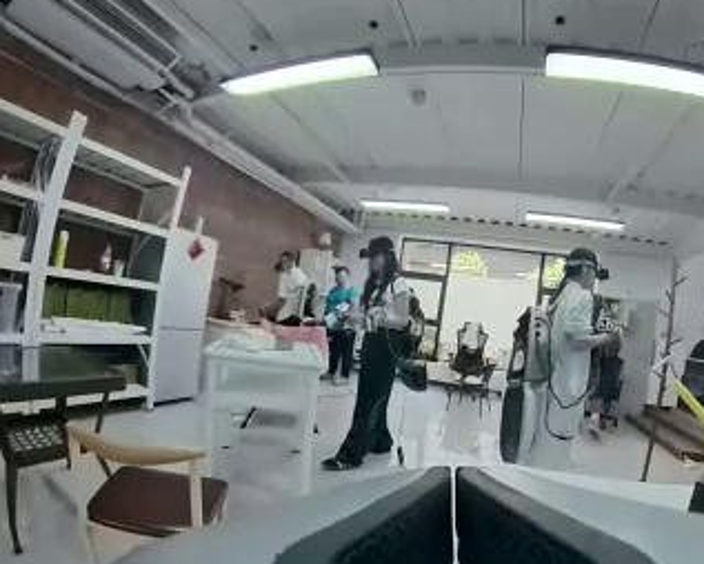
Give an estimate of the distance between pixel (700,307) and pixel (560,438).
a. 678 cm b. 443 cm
b.
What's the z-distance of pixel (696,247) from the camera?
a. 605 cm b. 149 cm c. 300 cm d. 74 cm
c.
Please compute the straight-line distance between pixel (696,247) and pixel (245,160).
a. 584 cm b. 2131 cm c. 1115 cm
a.
